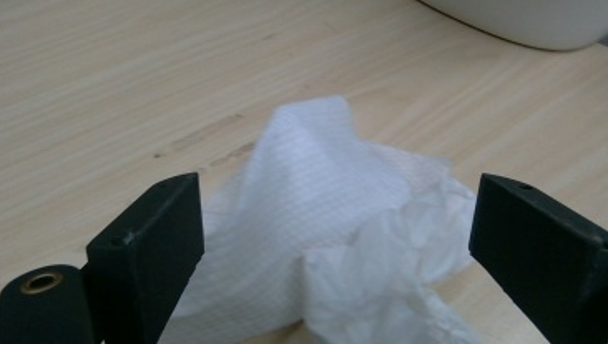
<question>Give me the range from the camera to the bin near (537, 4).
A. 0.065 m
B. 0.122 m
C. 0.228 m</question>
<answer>C</answer>
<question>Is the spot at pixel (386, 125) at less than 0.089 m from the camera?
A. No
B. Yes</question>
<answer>A</answer>
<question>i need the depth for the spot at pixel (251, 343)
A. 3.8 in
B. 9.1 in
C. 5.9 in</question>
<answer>C</answer>
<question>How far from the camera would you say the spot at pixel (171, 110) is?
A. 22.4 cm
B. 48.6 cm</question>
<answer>A</answer>
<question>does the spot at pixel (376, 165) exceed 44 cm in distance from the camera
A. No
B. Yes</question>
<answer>A</answer>
